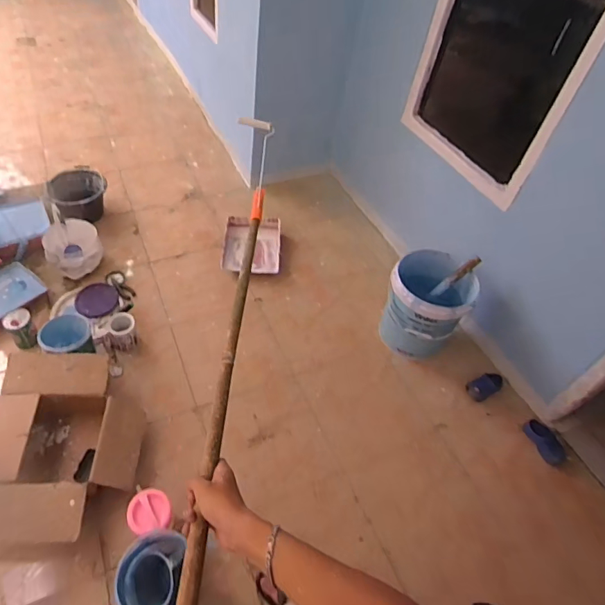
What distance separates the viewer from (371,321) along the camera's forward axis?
78.24 inches

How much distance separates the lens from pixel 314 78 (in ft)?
7.569

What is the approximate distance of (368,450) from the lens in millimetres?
1694

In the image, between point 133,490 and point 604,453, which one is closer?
point 133,490

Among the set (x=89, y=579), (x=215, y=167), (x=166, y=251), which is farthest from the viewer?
(x=215, y=167)

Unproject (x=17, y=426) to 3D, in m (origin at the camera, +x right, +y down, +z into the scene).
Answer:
(-0.922, 0.396, 1.361)

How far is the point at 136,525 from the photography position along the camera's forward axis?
50.01 inches

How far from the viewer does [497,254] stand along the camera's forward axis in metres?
1.757

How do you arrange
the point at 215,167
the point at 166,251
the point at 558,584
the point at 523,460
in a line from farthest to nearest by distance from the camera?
1. the point at 215,167
2. the point at 166,251
3. the point at 523,460
4. the point at 558,584

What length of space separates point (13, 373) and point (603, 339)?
6.392 ft

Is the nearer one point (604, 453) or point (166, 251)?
point (604, 453)

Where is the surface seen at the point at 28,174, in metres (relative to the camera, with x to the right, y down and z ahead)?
(-1.598, -0.745, 2.373)

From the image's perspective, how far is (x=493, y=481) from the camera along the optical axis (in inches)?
65.35

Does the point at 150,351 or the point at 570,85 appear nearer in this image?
the point at 570,85

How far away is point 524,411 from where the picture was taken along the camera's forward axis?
183.1 cm

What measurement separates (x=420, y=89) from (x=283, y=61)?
83.9cm

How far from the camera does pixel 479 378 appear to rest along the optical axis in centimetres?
187.0

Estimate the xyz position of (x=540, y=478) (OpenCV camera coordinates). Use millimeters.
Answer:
(803, 599, 1677)

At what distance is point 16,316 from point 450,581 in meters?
1.747

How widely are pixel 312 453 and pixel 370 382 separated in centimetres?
39.5

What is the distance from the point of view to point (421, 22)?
6.175 ft

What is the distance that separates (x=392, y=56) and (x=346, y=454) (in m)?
1.739

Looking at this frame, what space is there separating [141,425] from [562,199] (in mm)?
1570
